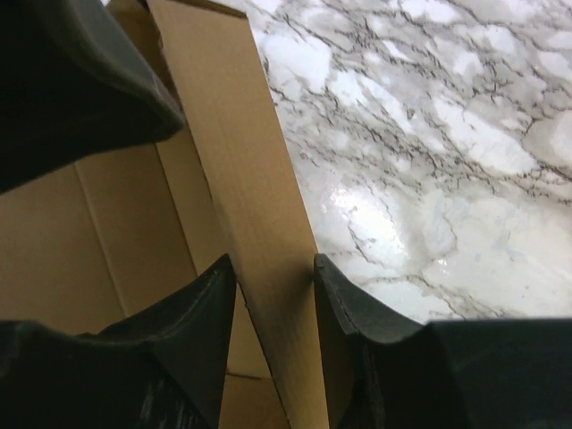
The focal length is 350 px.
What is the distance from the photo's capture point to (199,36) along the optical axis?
0.126 m

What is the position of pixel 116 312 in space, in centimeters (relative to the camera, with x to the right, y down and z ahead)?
(-9.8, 5.5, 19.8)

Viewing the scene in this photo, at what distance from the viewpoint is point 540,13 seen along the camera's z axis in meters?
0.213

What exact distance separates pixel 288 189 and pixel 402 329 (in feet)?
0.279

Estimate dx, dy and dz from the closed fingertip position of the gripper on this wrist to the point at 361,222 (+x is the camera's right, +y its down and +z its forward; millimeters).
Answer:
(51, -16, 66)

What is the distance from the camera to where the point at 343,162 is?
213 mm

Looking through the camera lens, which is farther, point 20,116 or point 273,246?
point 273,246

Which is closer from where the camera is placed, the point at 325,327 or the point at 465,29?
the point at 325,327

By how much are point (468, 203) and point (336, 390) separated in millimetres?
177

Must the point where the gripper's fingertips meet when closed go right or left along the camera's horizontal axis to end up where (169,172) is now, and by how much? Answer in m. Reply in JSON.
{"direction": "left", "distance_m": 0.062}

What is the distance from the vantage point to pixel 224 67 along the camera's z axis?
0.132 m

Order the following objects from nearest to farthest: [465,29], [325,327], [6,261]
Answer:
[325,327] → [6,261] → [465,29]

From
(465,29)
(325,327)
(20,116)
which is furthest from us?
(465,29)

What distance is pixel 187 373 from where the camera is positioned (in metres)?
0.078

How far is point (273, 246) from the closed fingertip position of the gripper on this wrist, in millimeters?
18

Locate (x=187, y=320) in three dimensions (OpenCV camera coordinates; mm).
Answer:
(-24, 24, 81)

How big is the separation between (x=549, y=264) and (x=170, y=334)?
24.4 cm

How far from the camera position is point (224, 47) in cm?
13.4

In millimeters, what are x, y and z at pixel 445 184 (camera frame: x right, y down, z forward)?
(97, -20, 216)

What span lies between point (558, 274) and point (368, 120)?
0.516ft

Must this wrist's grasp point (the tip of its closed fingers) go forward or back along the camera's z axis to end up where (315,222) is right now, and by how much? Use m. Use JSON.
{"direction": "forward", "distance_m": 0.065}

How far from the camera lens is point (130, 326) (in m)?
0.077

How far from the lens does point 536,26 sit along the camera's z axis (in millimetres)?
213

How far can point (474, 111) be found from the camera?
0.214 metres

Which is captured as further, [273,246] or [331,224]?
[331,224]

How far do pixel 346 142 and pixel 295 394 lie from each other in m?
0.143

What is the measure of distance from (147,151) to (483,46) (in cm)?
21.1
